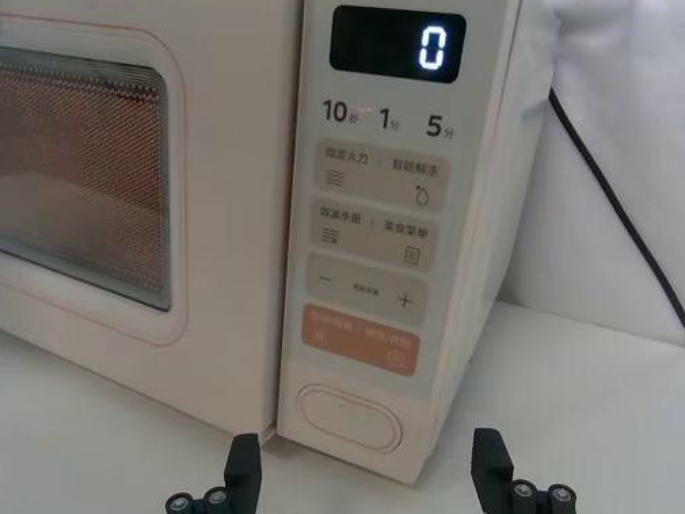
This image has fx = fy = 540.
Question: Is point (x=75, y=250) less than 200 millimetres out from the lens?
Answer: no

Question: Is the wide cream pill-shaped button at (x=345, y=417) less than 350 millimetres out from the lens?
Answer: yes

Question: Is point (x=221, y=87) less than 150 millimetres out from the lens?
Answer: no

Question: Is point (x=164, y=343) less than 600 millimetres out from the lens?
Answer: yes

